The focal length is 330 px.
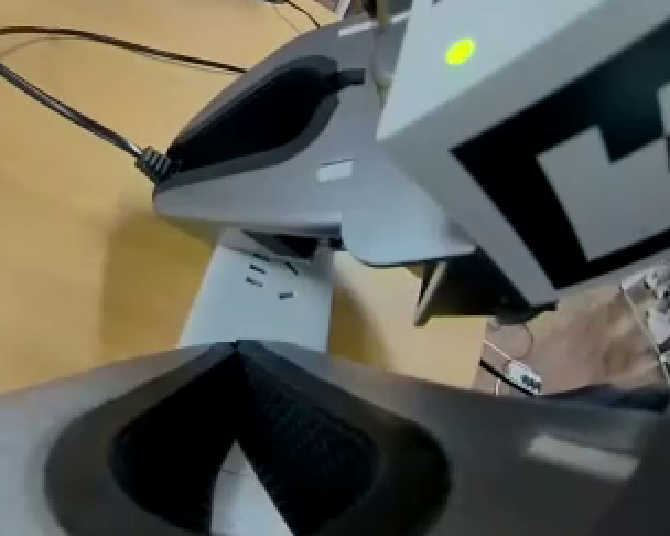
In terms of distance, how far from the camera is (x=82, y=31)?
0.619 feet

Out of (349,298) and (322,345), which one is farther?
(349,298)

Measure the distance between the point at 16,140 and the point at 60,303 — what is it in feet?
0.371

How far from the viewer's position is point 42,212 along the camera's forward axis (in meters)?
0.124

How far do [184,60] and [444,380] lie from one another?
0.315 m

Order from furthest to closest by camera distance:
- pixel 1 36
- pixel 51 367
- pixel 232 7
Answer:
1. pixel 232 7
2. pixel 1 36
3. pixel 51 367

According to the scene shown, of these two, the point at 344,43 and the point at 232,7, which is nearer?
the point at 344,43

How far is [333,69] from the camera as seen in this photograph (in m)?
0.117

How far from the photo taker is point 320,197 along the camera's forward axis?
0.112m

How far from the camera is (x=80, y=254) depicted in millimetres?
128

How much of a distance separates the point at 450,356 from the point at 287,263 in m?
0.128

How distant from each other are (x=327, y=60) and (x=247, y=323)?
0.357 feet

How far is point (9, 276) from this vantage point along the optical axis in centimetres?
10.5

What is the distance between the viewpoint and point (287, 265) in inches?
5.77

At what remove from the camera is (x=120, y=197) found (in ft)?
0.496

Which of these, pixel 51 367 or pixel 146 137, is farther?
pixel 146 137

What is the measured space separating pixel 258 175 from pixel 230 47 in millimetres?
267

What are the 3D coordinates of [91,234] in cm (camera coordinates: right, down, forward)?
(-11.7, -1.1, 13.5)

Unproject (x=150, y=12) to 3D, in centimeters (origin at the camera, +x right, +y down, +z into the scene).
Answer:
(-19.1, -28.1, 25.8)

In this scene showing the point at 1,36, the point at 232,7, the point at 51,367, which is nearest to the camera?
the point at 51,367

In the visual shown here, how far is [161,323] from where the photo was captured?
137mm

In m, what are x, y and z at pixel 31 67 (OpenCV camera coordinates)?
(-0.221, -0.143, 0.150)

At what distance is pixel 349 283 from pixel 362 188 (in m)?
0.100
